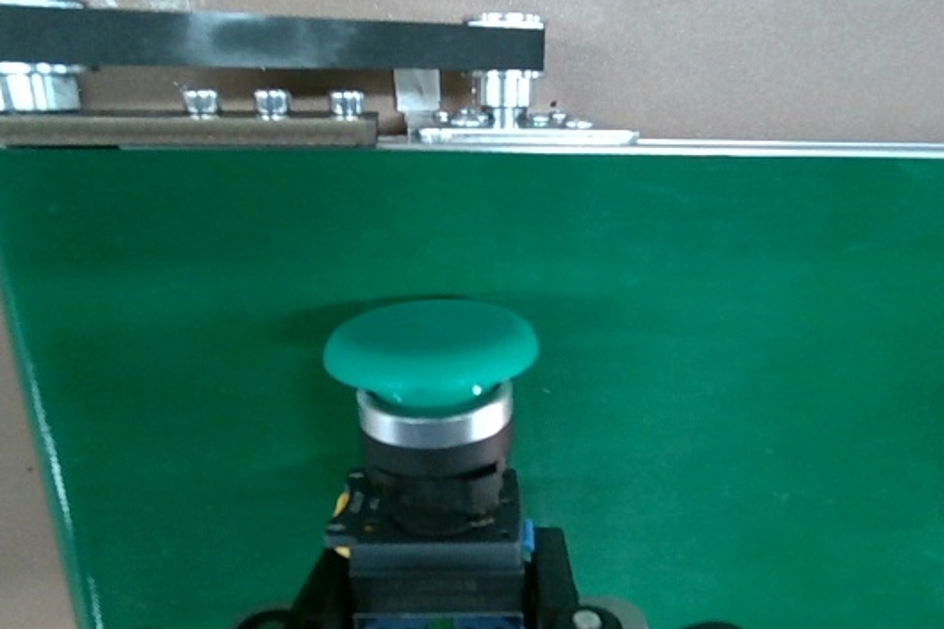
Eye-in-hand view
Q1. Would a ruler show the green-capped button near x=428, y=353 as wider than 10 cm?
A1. no

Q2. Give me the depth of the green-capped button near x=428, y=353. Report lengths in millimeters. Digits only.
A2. 125

